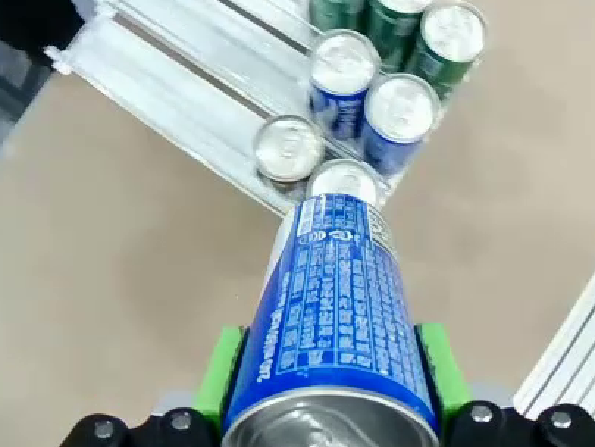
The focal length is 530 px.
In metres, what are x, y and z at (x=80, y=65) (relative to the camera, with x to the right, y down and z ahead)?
(-0.239, -0.167, 0.525)

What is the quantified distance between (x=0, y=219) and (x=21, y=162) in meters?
0.068

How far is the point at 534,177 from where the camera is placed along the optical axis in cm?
49.0

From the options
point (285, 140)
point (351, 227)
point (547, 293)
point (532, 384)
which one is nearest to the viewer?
point (351, 227)

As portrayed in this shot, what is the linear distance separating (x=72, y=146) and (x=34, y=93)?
1.119m

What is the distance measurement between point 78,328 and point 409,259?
340 mm

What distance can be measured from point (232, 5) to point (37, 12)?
1.424 ft

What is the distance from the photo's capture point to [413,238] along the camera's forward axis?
0.494 metres

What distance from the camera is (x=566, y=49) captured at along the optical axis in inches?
19.61

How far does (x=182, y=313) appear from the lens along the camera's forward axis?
50.3cm

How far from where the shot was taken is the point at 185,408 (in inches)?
4.56

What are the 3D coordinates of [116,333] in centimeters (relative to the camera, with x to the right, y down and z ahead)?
(-18.2, 11.1, 50.5)

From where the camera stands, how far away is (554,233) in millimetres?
485

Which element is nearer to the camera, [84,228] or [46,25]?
[84,228]

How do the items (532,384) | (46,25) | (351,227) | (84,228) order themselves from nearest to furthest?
(351,227) → (84,228) → (532,384) → (46,25)

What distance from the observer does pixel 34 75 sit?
144.7 cm

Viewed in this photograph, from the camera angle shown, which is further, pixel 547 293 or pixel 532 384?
pixel 532 384

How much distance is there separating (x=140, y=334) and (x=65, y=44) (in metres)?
0.631

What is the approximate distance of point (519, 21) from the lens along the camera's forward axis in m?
0.504

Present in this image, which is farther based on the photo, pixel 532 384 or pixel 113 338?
pixel 532 384

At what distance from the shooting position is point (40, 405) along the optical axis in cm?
50.5

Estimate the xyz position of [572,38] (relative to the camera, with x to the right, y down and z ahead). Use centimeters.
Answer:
(29.9, -19.9, 49.8)

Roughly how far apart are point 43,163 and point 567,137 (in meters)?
0.556
